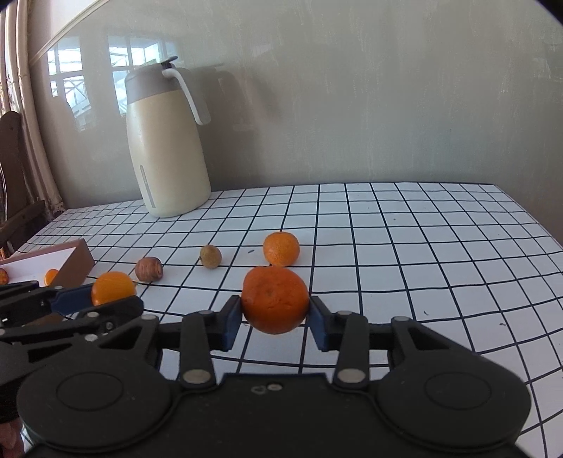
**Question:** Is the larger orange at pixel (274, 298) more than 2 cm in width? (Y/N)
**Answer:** Y

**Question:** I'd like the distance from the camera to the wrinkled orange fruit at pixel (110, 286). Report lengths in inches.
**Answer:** 6.2

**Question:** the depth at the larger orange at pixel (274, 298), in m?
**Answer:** 0.128

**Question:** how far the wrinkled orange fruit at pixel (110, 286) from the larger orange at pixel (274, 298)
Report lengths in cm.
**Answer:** 12.0

